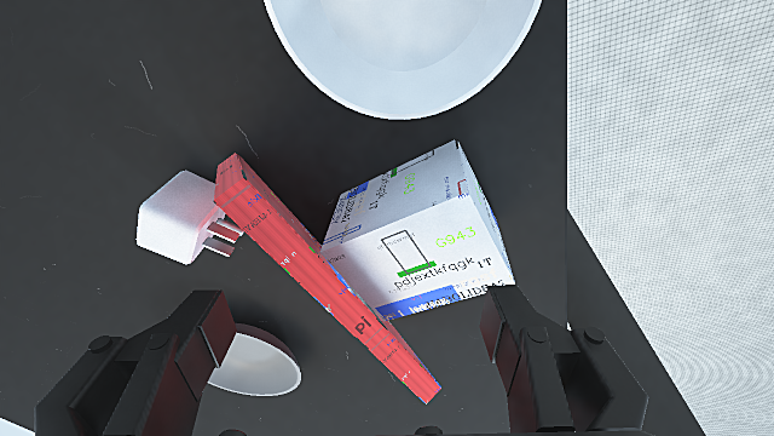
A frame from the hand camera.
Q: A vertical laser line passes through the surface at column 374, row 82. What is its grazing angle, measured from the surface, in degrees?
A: 33°
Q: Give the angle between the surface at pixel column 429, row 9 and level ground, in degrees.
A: 0°
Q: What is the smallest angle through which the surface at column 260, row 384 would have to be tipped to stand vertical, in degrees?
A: 39°
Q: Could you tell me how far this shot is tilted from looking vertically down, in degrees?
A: 38°
